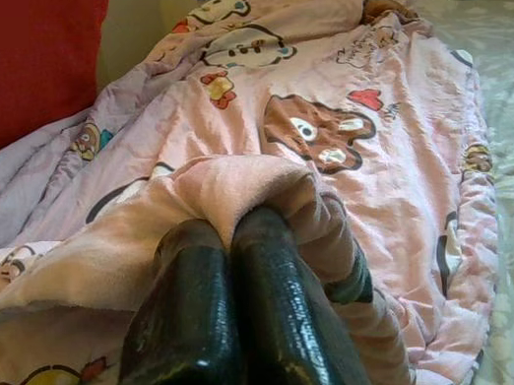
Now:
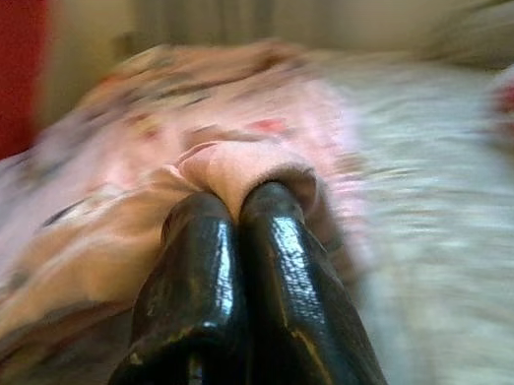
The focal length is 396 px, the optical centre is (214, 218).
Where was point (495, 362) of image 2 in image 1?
out of view
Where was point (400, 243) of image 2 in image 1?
out of view
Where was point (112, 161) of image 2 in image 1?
[177, 132]
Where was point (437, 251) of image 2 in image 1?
out of view
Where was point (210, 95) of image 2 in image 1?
[293, 53]
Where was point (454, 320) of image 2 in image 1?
out of view
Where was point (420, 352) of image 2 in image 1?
out of view
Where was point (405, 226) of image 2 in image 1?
out of view
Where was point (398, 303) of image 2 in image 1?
out of view
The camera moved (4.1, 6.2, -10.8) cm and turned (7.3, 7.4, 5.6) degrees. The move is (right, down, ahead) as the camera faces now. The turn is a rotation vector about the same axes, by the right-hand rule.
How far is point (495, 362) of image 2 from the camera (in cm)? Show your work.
Same point in image 1: out of view, so can't triangulate
Depth ~ 44.4 cm
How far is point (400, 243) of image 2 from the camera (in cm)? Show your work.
Same point in image 1: out of view, so can't triangulate
Depth ~ 61.0 cm
